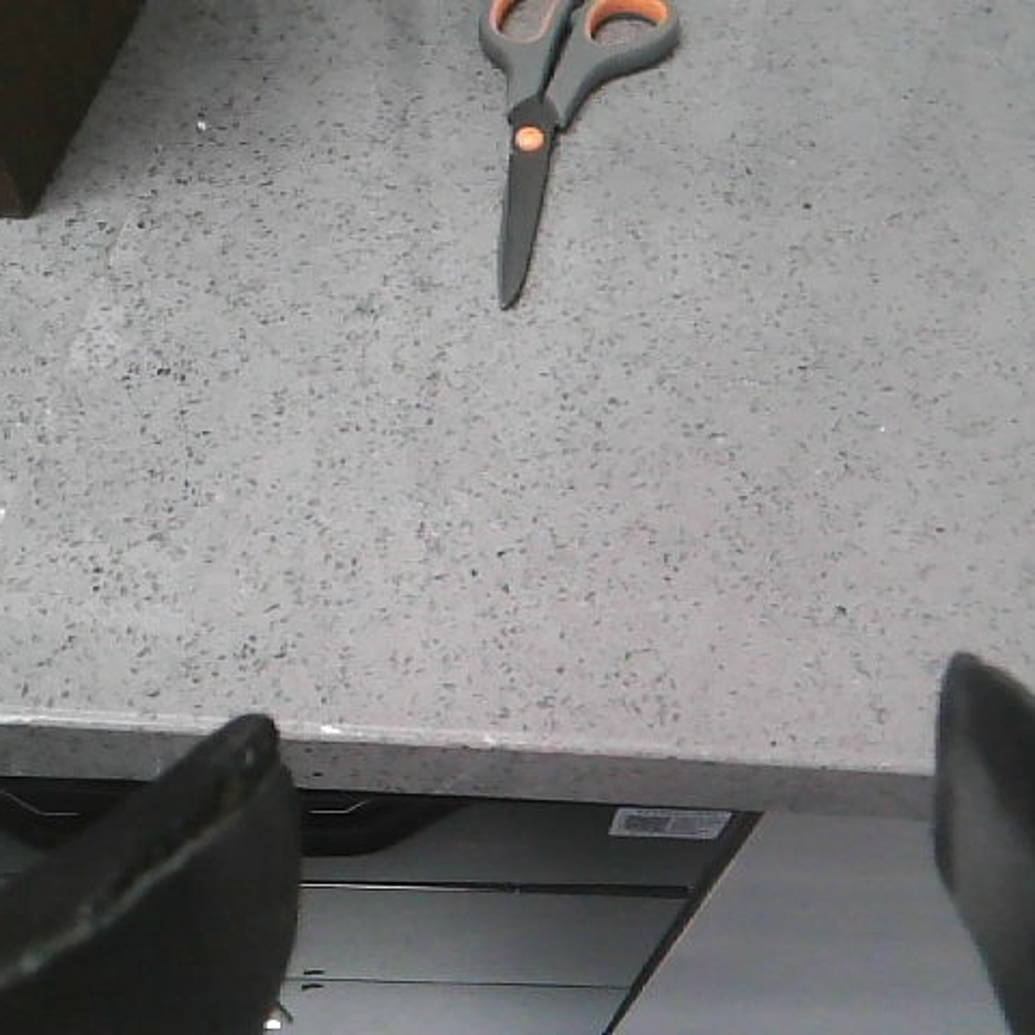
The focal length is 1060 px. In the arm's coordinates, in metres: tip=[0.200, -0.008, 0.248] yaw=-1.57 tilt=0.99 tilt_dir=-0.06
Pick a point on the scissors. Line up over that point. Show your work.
Scissors: at (557, 65)
Going straight down, the gripper lands at: (575, 1031)
Gap right in the image ≈ -0.010 m
Gap up in the image ≈ 0.341 m
Image right, in the arm's axes = (cos(yaw), sin(yaw)) = (cos(-1.57), sin(-1.57)) = (0.001, -1.000)
Image up, in the arm's axes = (-sin(yaw), cos(yaw)) = (1.000, 0.001)
Move = gap right × image right + gap up × image up = -0.010 × (0.001, -1.000) + 0.341 × (1.000, 0.001) = (0.341, 0.010) m
Goal = tip + move = (0.200, -0.008) + (0.341, 0.010) = (0.541, 0.002) m
Distance to move = √(0.341² + 0.010²) = 0.341 m
Lined up already (within 0.02 m)? 0.341 ≥ 0.02, so no
